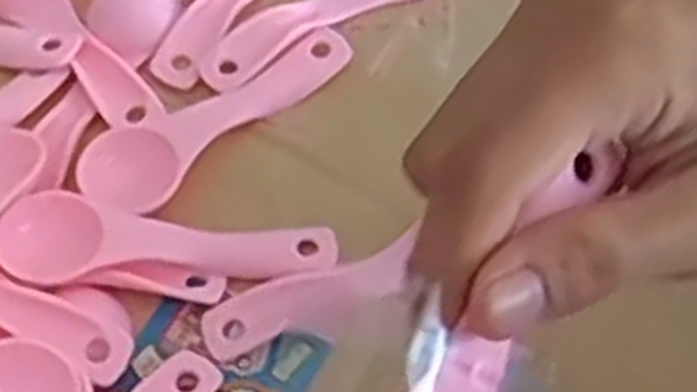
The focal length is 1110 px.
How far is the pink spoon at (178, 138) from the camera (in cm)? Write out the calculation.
Edge pixels: (79, 191), (352, 55)
True size across the line of sight ≈ 11.1 cm
Size in pixels = √((352 − 79)² + (191 − 55)²) = 305 px
Distance = focal length × true size / size in pixels = 1110 × 11.1 / 305 = 40.4 cm
